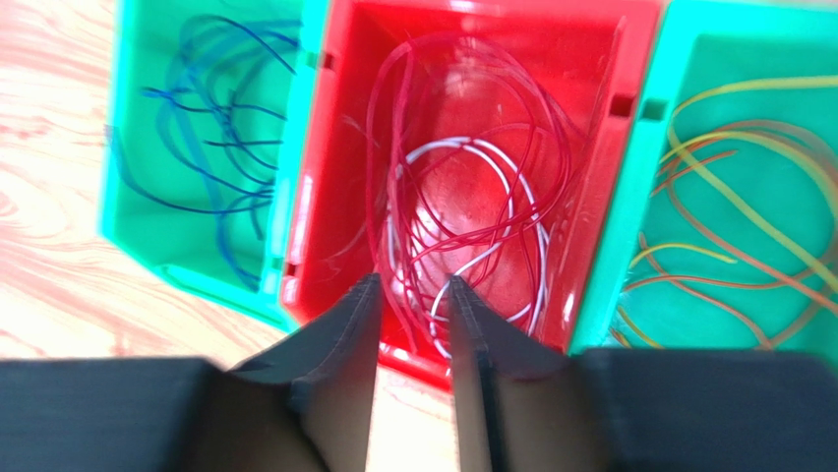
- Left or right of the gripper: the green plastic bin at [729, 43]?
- right
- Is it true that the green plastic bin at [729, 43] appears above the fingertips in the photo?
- yes
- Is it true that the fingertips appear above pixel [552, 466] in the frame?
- yes
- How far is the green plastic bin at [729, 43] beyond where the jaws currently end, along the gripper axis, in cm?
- 4.6 centimetres
